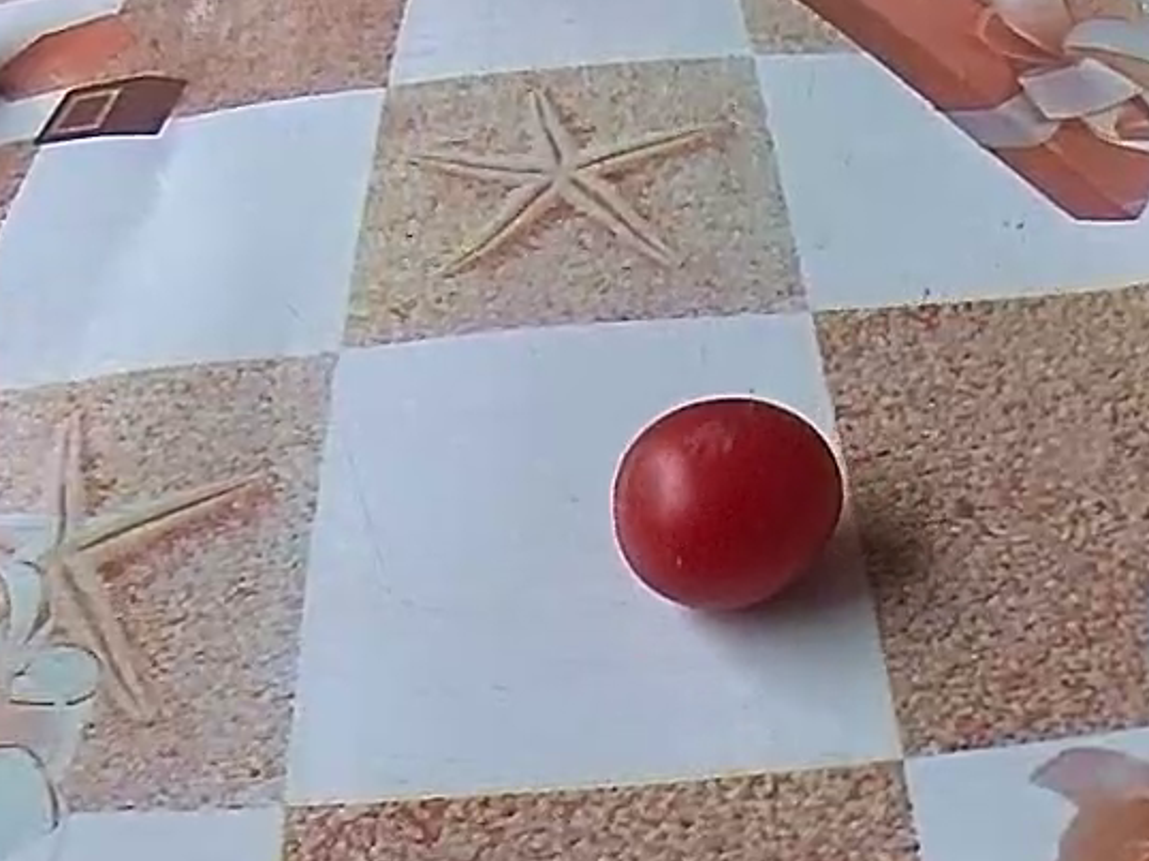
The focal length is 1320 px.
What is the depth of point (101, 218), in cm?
18.5
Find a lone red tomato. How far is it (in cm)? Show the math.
Pixel: (725, 498)
Opposite edges: (618, 468), (833, 539)
Apparent span = √((833 - 618)² + (539 - 468)²) = 226 px
Physical span ≈ 2.2 cm
Distance from the camera = focal length × physical span / apparent span = 1320 × 2.2 / 226 = 12.8 cm
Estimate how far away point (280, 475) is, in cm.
15.1
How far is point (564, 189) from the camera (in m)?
0.186
